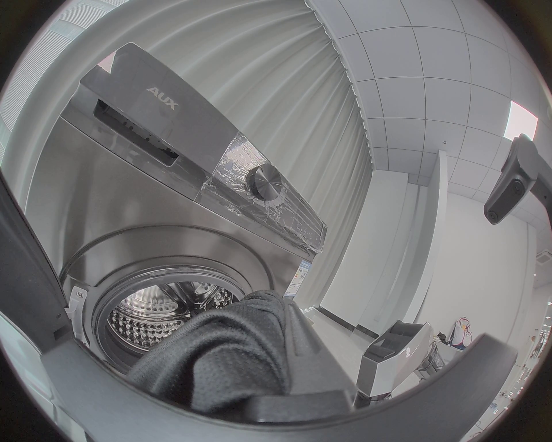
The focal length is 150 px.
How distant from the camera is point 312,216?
1.232 ft

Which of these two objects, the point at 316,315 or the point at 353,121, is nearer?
the point at 353,121

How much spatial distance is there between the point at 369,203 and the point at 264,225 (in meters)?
2.835

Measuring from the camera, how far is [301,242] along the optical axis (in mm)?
357

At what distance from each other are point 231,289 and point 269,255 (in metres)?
0.099

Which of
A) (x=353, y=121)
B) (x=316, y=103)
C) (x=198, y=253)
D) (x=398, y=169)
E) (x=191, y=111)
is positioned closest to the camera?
(x=191, y=111)

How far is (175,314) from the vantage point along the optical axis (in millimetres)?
451

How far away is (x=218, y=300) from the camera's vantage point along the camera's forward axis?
54.9cm

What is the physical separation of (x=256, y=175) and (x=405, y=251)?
2.714m

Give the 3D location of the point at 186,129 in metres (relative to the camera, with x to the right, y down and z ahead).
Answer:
(-0.103, -0.106, 0.143)

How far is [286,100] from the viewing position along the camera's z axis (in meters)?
0.833

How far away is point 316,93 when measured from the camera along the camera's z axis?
1014mm

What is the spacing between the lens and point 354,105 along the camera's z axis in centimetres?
152.2

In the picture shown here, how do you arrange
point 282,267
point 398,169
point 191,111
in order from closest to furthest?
1. point 191,111
2. point 282,267
3. point 398,169

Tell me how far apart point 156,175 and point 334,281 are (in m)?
2.643

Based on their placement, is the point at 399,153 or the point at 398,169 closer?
the point at 399,153

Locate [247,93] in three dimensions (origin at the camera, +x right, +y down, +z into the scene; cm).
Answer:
(-15.1, -69.1, 65.2)

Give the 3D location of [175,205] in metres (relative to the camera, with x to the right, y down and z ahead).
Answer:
(-0.123, -0.019, 0.163)

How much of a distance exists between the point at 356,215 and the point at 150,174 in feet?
8.851

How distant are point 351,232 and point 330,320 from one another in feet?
4.898

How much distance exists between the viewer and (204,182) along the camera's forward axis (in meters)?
0.178

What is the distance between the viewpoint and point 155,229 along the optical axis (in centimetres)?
15.8

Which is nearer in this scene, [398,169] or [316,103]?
[316,103]
